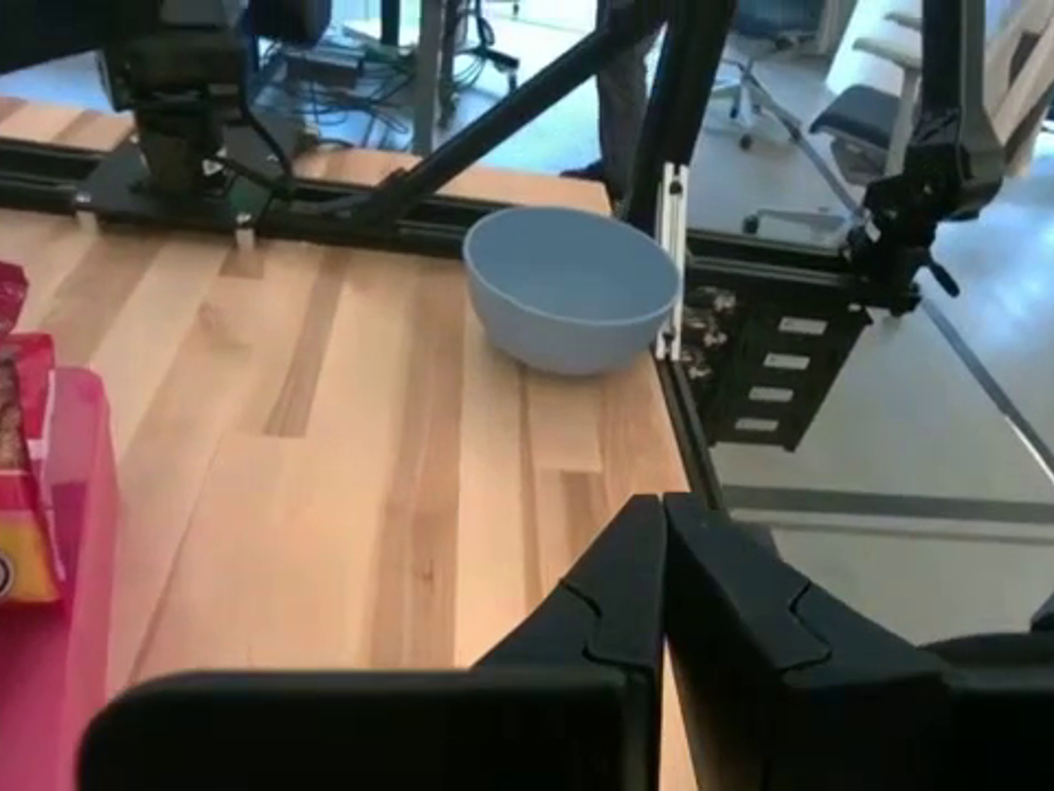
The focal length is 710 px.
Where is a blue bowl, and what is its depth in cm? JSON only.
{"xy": [572, 277], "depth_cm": 54.5}
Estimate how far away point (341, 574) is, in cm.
35.2
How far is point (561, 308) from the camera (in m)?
0.551
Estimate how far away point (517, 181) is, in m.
0.710
